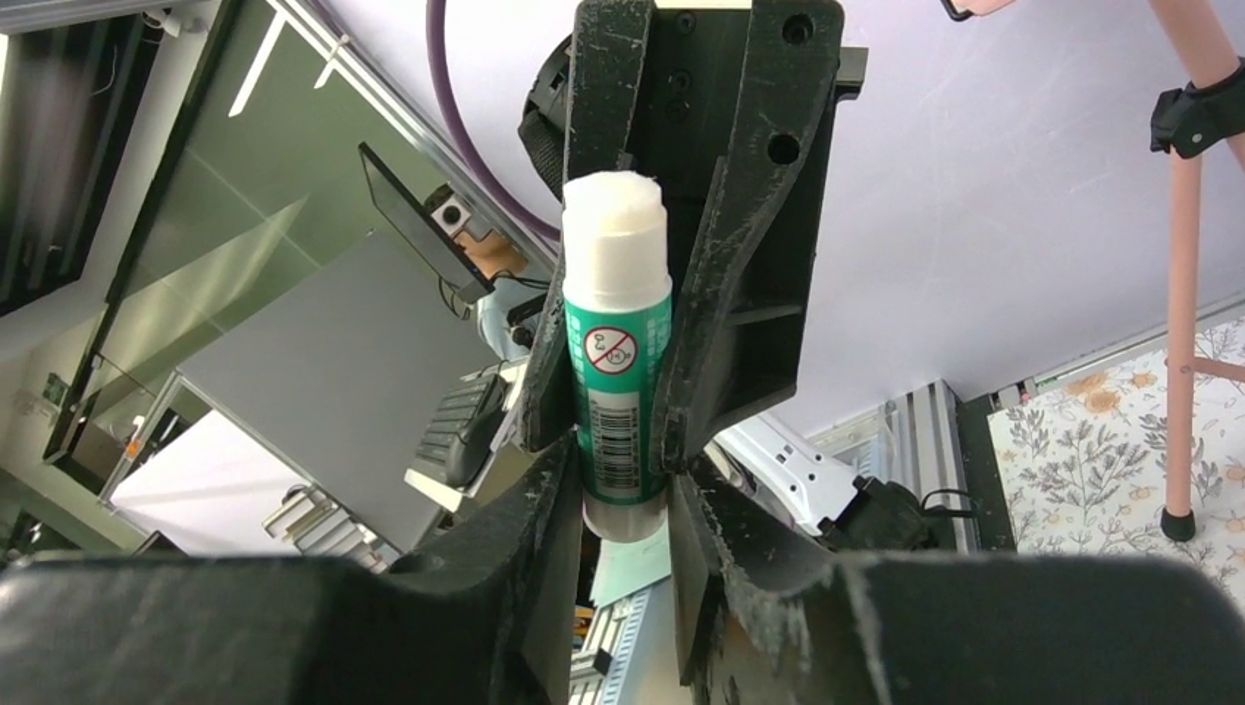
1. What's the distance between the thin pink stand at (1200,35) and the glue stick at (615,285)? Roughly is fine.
Roughly 40 centimetres in a straight line.
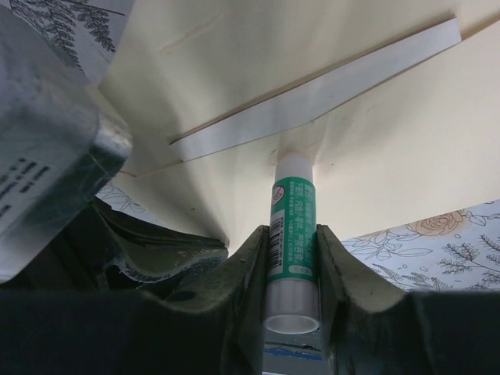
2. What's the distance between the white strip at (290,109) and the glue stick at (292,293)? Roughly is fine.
Roughly 8 centimetres in a straight line.
